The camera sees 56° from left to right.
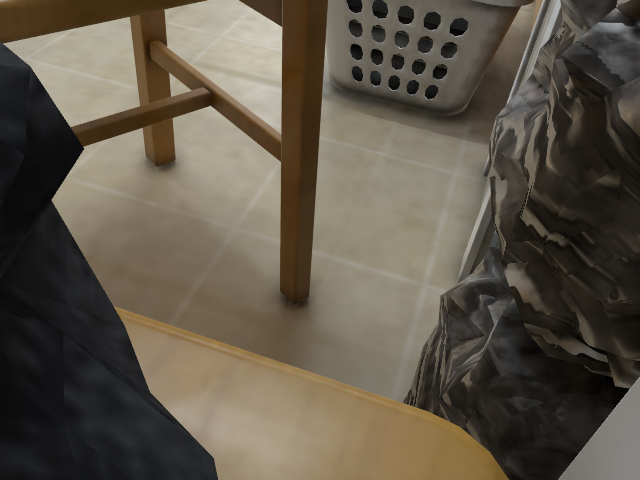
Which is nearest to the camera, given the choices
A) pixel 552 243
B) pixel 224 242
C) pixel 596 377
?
pixel 552 243

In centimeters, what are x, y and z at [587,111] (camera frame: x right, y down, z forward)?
(13.5, -6.5, 30.5)

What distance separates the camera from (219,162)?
3.506 ft

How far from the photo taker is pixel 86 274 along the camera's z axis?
0.376ft

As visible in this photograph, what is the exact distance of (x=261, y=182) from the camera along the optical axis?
1039mm

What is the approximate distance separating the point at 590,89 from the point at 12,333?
27.8cm

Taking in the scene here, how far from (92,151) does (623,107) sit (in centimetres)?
96.4

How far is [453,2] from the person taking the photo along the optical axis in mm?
1064

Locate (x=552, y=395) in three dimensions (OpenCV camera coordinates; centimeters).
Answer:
(16.0, 10.7, 41.7)

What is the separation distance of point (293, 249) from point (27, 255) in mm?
676

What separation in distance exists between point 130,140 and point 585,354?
91.4cm

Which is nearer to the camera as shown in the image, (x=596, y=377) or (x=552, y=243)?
(x=552, y=243)

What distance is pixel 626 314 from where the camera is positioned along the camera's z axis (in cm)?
31.7

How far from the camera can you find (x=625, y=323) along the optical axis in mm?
320

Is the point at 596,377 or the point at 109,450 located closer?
the point at 109,450

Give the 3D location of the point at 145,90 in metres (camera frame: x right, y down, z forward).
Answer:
(-0.272, -0.233, 0.945)

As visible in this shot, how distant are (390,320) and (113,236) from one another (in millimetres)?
429

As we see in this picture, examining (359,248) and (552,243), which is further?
(359,248)

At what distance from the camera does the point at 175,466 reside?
93mm

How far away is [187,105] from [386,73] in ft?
1.810

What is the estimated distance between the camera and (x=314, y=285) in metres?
0.875

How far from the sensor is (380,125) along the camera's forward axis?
1.212 m

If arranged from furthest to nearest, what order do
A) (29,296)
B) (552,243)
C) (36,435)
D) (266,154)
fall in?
(266,154)
(552,243)
(29,296)
(36,435)
